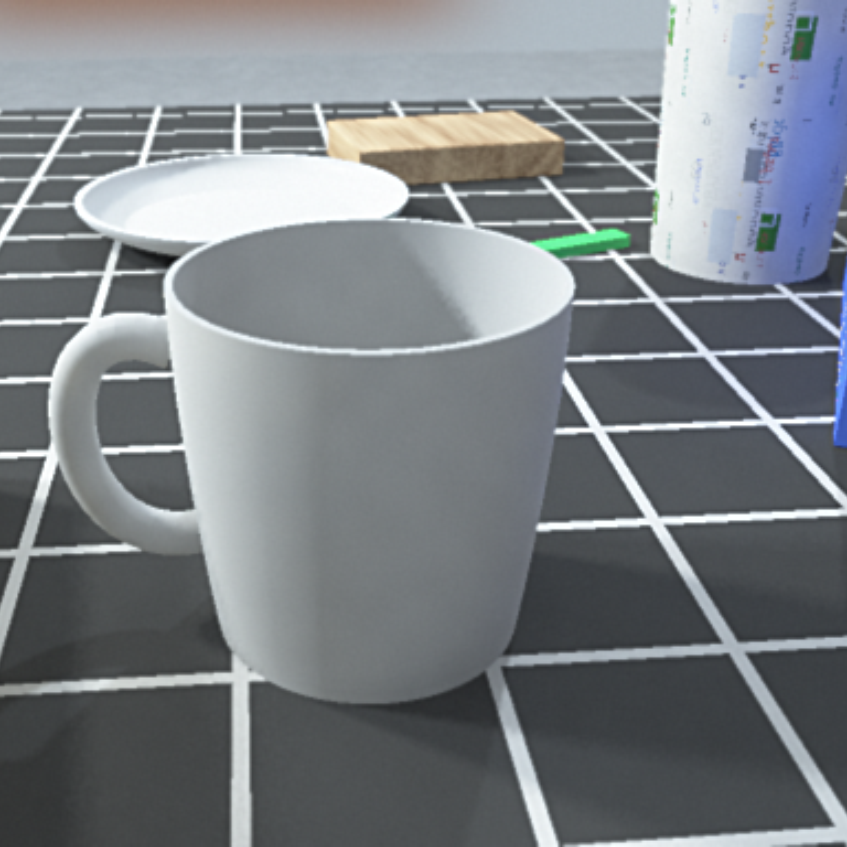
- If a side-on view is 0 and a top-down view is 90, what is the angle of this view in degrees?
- around 26°
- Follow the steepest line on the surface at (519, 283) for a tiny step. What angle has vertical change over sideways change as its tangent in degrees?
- around 89°
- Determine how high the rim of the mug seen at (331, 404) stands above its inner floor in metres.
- around 0.076 meters
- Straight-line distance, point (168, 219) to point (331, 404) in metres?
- around 0.363 meters
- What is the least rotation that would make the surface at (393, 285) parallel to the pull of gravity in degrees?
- around 3°
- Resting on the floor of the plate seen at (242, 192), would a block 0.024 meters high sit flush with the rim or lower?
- no
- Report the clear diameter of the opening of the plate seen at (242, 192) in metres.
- around 0.147 meters
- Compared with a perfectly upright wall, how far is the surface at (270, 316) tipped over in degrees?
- around 3°
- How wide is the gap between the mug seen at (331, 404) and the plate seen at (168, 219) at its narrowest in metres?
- around 0.196 meters
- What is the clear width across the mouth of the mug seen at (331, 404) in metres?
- around 0.080 meters
